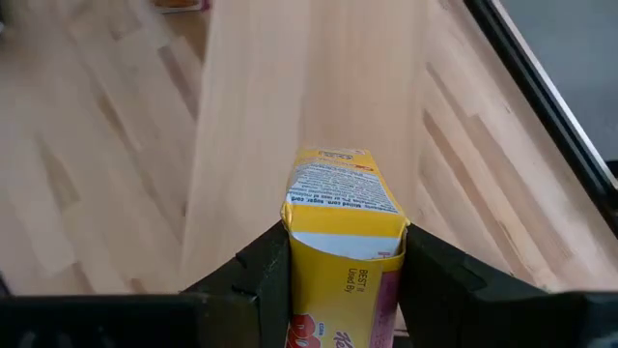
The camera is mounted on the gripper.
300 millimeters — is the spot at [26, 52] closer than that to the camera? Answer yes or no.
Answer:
no
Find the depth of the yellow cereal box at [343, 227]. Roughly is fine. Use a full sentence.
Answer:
The yellow cereal box at [343, 227] sits 84 millimeters from the camera.
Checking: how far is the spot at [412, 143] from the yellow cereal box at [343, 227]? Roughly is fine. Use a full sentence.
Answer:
Measured in 3D, the distance from the spot at [412, 143] to the yellow cereal box at [343, 227] is 208 millimeters.
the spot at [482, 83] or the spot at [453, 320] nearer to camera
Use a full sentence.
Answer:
Between the spot at [482, 83] and the spot at [453, 320], the one more in the foreground is the spot at [453, 320].
